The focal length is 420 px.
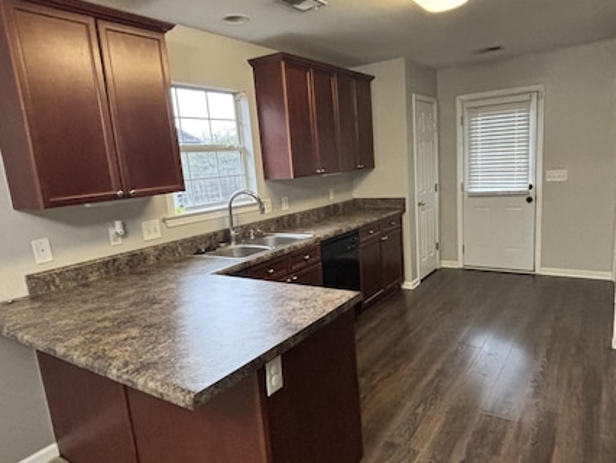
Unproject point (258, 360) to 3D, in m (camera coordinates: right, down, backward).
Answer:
(-0.14, 0.38, -1.21)

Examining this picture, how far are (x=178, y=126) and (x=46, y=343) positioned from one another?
6.24 feet

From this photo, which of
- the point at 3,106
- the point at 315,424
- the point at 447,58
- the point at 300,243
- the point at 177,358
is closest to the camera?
the point at 177,358

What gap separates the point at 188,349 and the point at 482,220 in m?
4.54

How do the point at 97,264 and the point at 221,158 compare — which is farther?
the point at 221,158

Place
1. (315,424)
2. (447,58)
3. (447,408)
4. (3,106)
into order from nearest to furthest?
1. (315,424)
2. (3,106)
3. (447,408)
4. (447,58)

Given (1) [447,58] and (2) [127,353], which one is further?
(1) [447,58]

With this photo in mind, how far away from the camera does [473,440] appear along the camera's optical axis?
81.6 inches

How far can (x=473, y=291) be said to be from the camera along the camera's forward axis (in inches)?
172

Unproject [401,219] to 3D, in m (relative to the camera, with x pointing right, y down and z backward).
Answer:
(1.03, -0.13, -4.58)

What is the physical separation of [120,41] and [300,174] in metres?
1.72

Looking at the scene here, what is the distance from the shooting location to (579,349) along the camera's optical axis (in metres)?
2.92

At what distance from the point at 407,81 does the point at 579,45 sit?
5.79 feet

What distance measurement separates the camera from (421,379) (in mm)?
2686

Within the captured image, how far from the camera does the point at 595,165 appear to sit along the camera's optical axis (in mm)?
4306

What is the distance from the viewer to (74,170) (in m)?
2.07

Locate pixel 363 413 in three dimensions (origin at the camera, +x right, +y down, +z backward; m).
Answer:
(0.33, 1.05, -2.39)

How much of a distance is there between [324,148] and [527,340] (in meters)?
2.33

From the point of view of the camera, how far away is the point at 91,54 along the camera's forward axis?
2111mm

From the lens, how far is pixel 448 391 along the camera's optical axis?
2.52 m

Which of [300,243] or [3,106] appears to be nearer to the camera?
[3,106]

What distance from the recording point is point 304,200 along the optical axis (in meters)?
4.10

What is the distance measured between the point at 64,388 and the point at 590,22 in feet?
14.8
